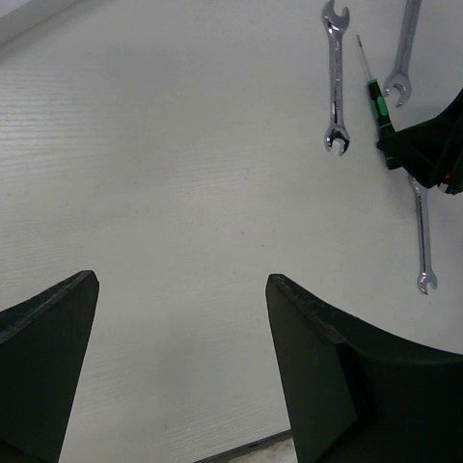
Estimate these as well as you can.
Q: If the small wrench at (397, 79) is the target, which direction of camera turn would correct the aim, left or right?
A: right
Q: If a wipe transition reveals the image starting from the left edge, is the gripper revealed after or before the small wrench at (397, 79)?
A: before
